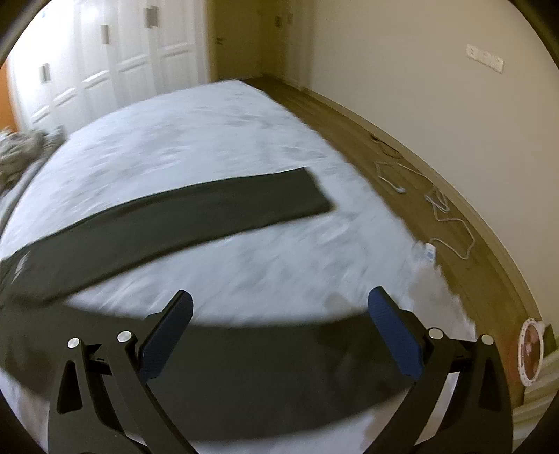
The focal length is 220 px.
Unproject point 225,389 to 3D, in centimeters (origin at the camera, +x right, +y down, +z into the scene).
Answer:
(-4.8, 14.9, 15.4)

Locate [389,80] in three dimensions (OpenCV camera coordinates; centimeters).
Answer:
(83.6, -110.5, 117.7)

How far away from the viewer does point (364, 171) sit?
1.24m

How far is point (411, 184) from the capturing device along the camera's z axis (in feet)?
3.84

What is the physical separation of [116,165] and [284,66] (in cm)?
300.9

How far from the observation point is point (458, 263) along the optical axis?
0.80 meters

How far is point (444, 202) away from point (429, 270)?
120.5cm

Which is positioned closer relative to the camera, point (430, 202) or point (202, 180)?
point (202, 180)

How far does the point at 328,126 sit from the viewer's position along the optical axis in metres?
1.65

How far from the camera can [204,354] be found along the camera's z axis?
0.17m

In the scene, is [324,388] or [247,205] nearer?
[324,388]

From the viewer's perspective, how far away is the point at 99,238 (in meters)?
0.26

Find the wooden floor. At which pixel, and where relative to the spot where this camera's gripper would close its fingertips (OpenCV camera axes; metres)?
(402, 168), offset (0.867, -0.454, 1.158)

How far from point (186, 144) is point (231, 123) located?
14.6cm

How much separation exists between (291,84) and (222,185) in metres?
2.88

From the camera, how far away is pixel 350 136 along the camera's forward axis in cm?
155.3

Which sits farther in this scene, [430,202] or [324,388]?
[430,202]

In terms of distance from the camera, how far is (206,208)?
30.4cm
